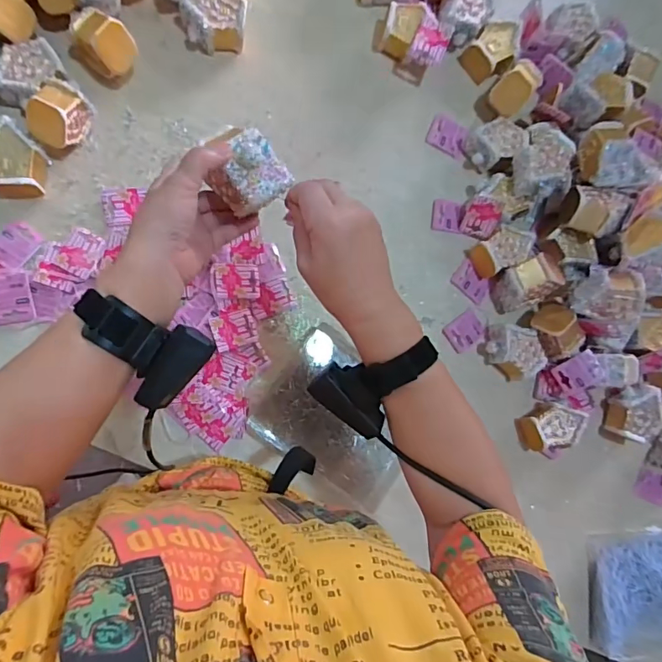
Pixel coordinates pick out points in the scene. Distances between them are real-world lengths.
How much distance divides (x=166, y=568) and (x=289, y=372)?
42.4 centimetres

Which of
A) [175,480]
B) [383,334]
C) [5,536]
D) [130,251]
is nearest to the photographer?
[5,536]

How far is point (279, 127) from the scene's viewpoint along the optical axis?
693mm

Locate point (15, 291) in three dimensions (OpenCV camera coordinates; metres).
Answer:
(-0.394, -0.047, 0.580)

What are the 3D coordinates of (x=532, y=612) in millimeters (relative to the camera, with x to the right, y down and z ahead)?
(127, 178, 291)

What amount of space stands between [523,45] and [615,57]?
130mm

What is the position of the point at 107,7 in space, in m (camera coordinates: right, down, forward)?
(-0.282, -0.401, 0.623)

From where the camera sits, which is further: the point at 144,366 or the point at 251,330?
the point at 251,330

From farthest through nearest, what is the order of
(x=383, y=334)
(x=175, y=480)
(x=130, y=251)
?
(x=175, y=480) → (x=383, y=334) → (x=130, y=251)

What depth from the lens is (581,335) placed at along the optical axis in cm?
69.3

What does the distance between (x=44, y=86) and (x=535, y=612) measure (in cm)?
72.2

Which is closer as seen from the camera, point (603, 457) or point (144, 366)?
point (144, 366)

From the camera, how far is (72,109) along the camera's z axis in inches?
22.74

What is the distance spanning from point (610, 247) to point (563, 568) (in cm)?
48.2

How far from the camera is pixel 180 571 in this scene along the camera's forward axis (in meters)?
0.239

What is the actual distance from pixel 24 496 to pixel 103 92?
1.852 feet

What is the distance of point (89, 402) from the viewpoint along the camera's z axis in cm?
33.5

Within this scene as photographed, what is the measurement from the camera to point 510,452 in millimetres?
740

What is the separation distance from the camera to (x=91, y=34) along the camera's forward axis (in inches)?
23.26

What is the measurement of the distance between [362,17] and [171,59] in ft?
0.934

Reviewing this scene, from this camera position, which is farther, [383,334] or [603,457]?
[603,457]

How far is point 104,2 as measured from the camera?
1.979ft

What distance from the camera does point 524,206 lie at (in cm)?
71.3
